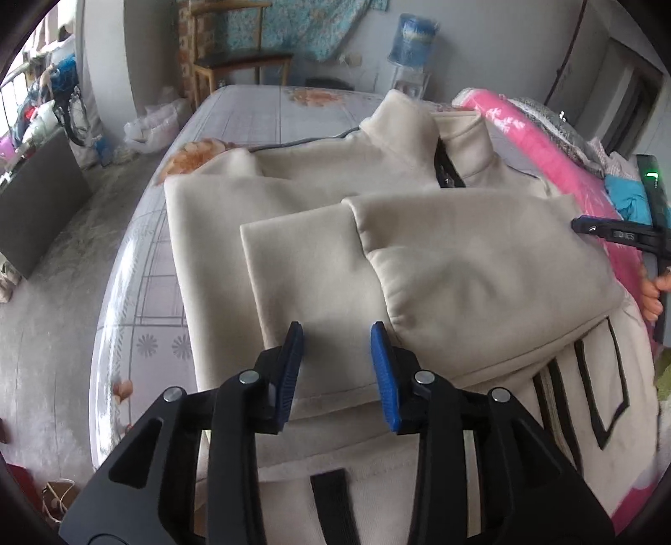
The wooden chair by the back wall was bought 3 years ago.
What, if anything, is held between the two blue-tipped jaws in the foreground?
Nothing is held between them; the jaws are open.
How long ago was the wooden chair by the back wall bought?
3 years ago
Tell me the distance from the viewpoint to the wooden chair seen at x=243, y=63. Round it. Don't use digits.
Seventy-six centimetres
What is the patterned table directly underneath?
The patterned table is under a folded cream garment.
Measure how far the spot at pixel x=355, y=446 and the spot seen at x=251, y=109 are from each other. Round it. Don't use digits.
Thirty-eight centimetres
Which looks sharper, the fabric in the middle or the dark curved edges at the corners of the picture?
The fabric in the middle
